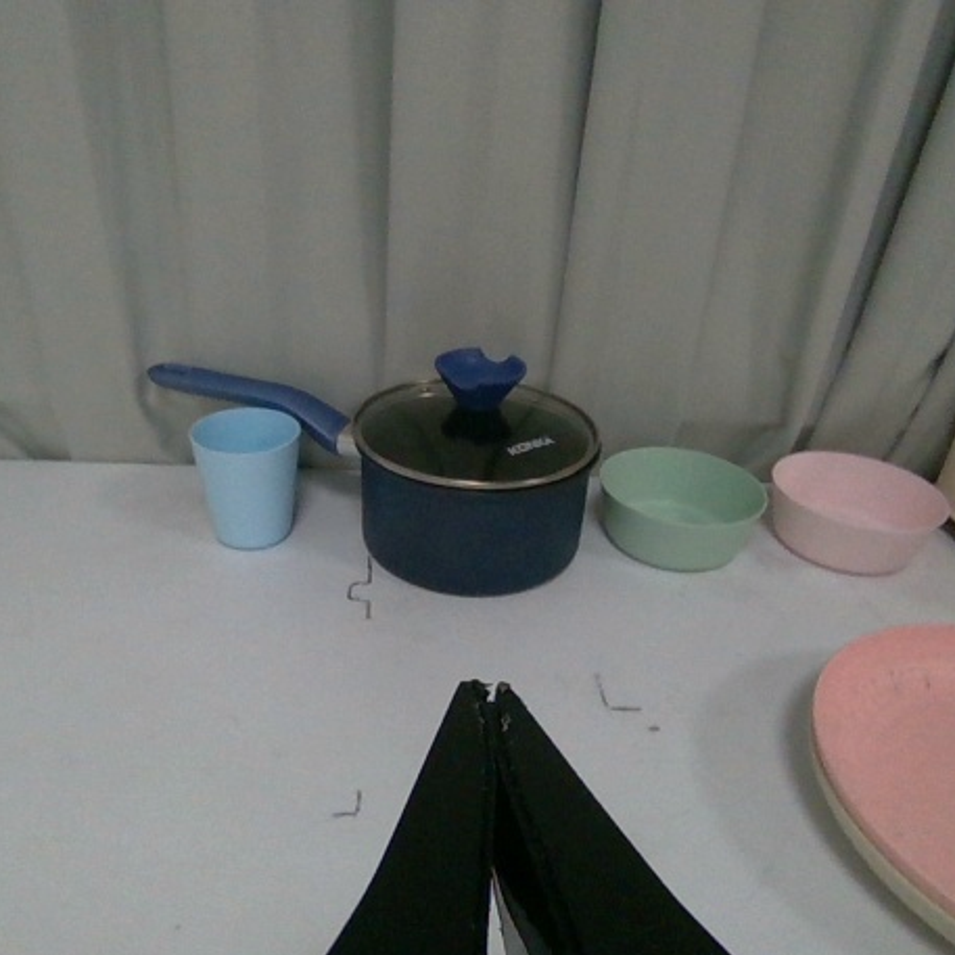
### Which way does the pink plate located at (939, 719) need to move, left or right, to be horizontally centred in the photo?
left

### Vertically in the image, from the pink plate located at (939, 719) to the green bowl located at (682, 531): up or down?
up

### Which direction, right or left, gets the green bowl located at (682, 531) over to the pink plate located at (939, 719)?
right

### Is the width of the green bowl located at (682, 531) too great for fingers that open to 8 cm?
Yes.

